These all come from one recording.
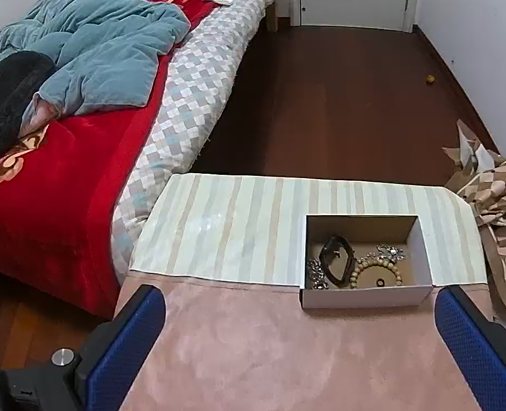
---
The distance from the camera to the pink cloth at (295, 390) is 0.379 metres.
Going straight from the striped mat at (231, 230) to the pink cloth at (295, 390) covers 0.277 metres.
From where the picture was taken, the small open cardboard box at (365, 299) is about 0.411 metres away.
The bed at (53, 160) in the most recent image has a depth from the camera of 0.637 metres.
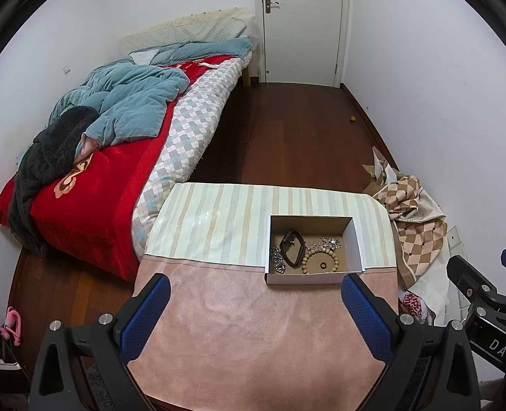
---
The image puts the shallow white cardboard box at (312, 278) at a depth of 0.346 metres.
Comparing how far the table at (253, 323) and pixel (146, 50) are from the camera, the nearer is the table at (253, 323).
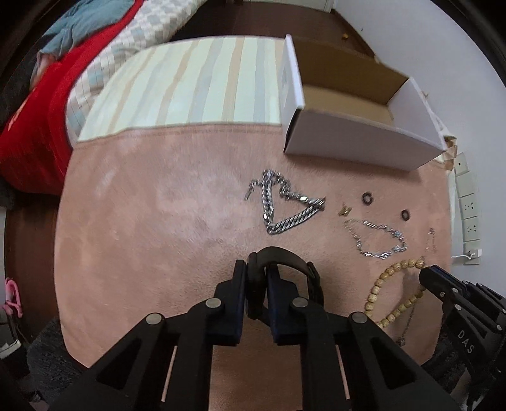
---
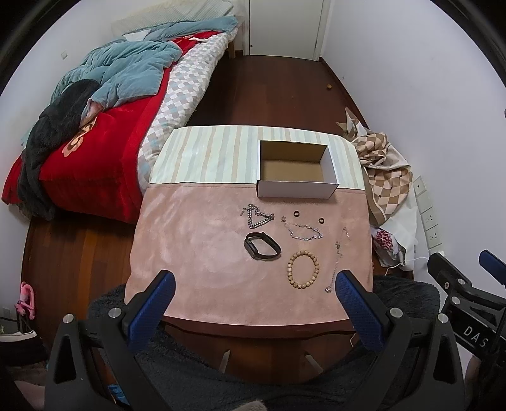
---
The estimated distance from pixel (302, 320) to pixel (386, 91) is 1.301 metres.
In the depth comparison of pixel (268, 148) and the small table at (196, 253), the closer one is the small table at (196, 253).
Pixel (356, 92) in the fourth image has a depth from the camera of 1.178 metres.
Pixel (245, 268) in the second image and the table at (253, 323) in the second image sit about 0.114 metres from each other.
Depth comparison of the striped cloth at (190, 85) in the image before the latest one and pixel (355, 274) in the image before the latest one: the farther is the striped cloth at (190, 85) in the image before the latest one.
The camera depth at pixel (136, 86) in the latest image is 0.535 metres.
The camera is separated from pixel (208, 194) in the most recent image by 0.451 metres.
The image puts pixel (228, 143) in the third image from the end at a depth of 1.364 metres.
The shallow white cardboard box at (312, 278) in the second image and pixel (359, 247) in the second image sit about 0.105 metres from each other.
